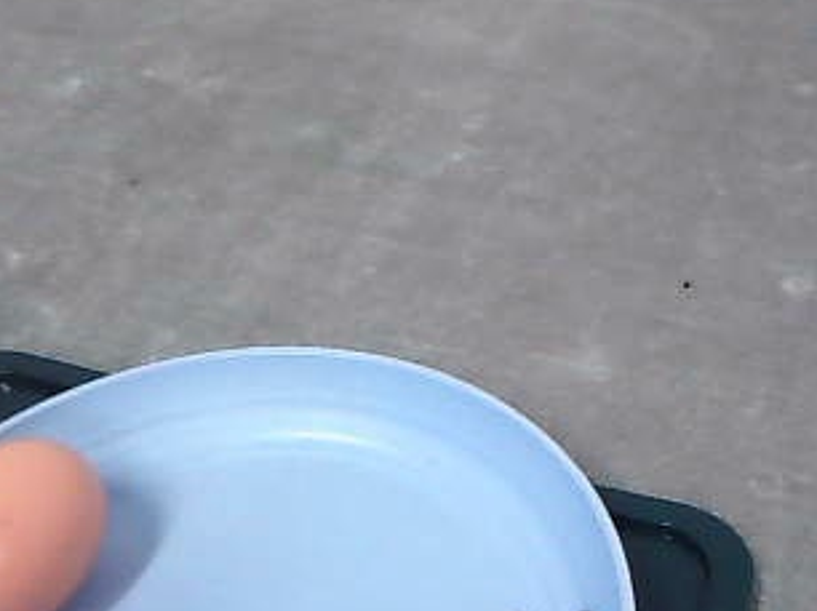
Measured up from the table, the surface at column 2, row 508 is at 4 centimetres.
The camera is 28 centimetres above the table.
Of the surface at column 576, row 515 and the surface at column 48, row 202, the surface at column 48, row 202 is lower.
